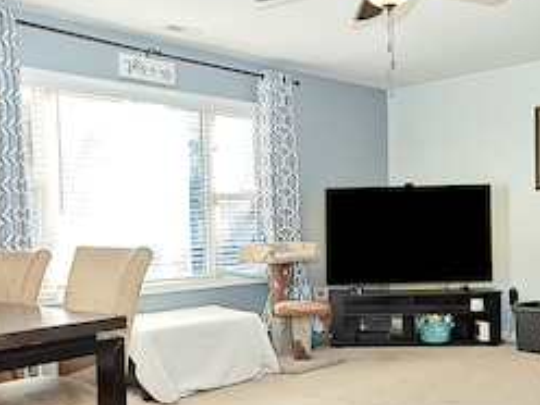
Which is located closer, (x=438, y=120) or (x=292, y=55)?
(x=292, y=55)

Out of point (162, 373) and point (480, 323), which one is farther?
point (480, 323)

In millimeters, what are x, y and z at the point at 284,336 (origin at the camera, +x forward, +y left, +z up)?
(5570, -113, -1079)

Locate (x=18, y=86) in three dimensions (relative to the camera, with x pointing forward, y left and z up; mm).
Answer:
(4221, 1485, 678)

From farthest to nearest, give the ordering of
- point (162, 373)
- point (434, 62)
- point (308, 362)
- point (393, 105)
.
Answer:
point (393, 105) → point (434, 62) → point (308, 362) → point (162, 373)

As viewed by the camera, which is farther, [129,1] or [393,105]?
[393,105]

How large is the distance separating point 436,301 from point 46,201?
126 inches

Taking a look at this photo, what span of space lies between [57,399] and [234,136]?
3.64 m

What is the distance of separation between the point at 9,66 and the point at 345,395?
280cm

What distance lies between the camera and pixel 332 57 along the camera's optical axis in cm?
574

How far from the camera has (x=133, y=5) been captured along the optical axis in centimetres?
434

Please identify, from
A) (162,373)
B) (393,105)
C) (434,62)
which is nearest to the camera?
(162,373)

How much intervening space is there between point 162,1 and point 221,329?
207cm

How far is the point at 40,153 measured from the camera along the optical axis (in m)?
4.54

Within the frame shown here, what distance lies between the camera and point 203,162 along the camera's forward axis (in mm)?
5535

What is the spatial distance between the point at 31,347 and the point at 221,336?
8.29 ft

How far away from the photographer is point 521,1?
4.42m

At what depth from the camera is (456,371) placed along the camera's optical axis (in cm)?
484

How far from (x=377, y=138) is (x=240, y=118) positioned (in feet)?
5.67

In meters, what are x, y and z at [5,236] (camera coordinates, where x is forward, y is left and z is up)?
(4.10, 1.54, -0.20)

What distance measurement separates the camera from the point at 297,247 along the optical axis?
5349 mm

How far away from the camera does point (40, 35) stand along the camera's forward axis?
4507 millimetres

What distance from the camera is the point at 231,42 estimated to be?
5229 millimetres
